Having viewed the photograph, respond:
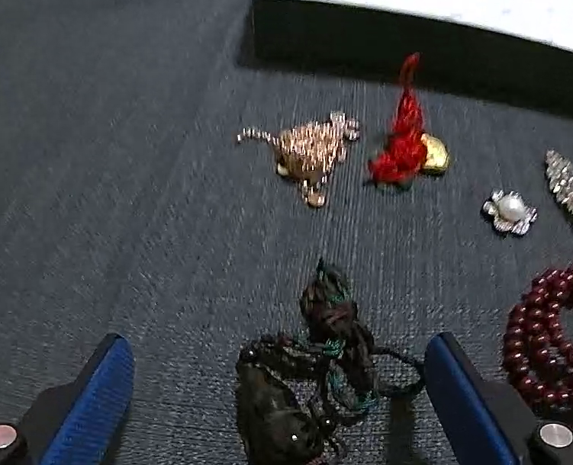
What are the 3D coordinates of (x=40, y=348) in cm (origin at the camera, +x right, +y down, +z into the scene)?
(-7.6, 3.6, 12.8)

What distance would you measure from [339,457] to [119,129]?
0.153 metres

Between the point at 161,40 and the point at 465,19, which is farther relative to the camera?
the point at 465,19

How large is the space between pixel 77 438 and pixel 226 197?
0.352 ft

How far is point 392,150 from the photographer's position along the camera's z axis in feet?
0.593

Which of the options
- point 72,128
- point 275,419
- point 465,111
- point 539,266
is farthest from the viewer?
point 465,111

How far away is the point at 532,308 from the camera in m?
0.141

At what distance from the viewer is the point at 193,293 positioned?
0.477ft

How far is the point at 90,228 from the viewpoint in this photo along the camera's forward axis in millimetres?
157

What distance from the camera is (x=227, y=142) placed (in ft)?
0.613

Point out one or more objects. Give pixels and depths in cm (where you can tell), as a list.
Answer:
- black knotted cord ornament (281, 424)
- crystal brooch (571, 185): 17.8 cm
- red tassel charm (406, 140): 18.0 cm
- pearl brooch (509, 210): 16.8 cm

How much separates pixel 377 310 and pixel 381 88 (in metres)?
0.118

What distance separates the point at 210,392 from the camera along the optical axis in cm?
12.6

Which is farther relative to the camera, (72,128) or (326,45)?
(326,45)

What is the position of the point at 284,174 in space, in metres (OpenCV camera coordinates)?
(-0.001, -0.022, 0.178)

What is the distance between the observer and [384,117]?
0.668 feet

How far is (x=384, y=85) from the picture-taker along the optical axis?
0.218m

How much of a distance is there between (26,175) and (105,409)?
0.117 meters
